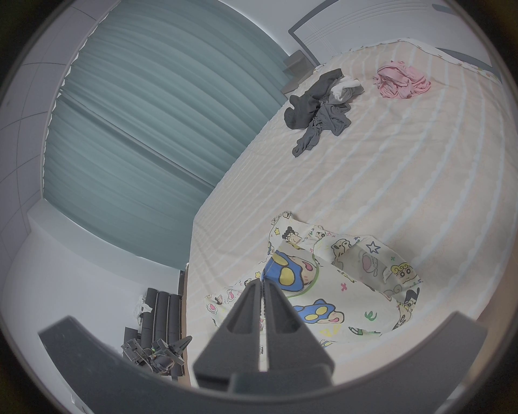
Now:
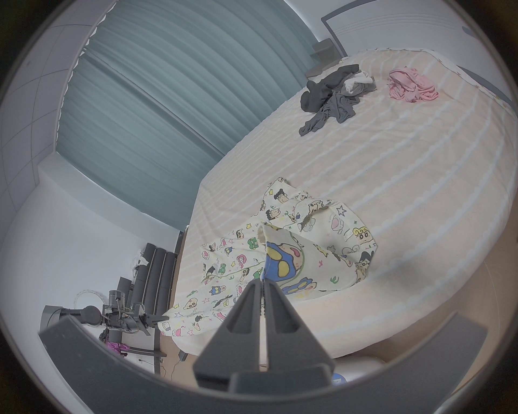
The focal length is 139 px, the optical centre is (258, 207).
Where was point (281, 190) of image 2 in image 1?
[289, 228]
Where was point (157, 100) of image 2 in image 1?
[137, 139]
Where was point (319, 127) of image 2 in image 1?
[314, 144]
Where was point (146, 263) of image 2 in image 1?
[149, 309]
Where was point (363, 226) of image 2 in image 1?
[403, 262]
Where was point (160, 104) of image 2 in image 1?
[140, 143]
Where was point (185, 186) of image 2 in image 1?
[178, 224]
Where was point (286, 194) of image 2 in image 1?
[297, 233]
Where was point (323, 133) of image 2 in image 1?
[321, 150]
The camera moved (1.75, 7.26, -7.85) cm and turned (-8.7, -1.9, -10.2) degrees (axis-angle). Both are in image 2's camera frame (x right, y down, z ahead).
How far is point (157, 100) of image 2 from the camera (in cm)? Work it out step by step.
In image 1: (137, 139)
Lens distortion: too large to triangulate
Depth: about 104.4 cm
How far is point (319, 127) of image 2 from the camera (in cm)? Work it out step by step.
In image 1: (314, 144)
Lens distortion: too large to triangulate
Depth: about 52.9 cm
